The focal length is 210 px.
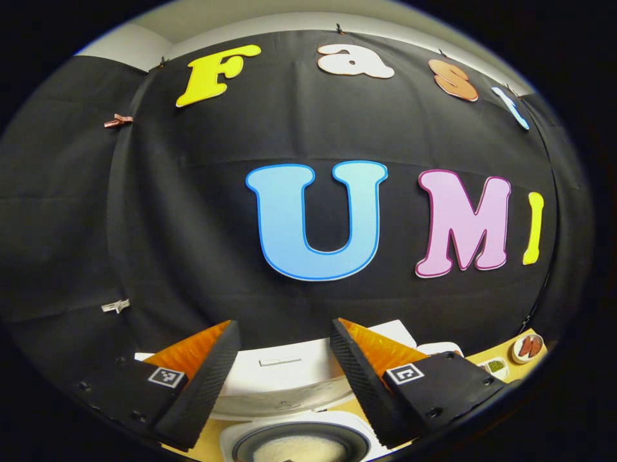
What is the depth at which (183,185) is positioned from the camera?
45.4cm

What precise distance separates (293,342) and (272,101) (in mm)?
725

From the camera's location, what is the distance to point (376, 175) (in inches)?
17.13

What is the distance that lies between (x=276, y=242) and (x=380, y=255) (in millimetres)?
241

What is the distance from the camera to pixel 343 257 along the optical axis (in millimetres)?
456

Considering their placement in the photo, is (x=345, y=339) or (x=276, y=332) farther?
(x=276, y=332)

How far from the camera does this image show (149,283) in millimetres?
462

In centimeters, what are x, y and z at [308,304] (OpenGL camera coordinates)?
(0.4, -20.2, -47.0)

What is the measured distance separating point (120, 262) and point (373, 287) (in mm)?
728

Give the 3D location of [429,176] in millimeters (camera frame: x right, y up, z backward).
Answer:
(298, 149, -423)

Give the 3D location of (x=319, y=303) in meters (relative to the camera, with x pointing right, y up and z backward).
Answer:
(0.032, -0.199, -0.469)

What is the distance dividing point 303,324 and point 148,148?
72.3 centimetres

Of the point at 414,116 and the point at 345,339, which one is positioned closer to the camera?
the point at 345,339

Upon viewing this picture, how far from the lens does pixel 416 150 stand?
0.422 meters

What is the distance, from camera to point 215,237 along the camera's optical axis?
18.39 inches

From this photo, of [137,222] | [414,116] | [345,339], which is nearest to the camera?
[345,339]

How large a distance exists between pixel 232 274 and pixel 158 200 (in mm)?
313

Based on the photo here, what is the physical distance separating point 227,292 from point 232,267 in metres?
0.079

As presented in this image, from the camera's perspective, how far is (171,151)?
0.442m

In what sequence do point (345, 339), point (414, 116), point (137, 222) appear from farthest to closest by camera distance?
point (137, 222) > point (414, 116) > point (345, 339)

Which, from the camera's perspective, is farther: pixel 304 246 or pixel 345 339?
pixel 304 246

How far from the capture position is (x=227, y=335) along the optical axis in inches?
4.51

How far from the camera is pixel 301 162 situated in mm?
443
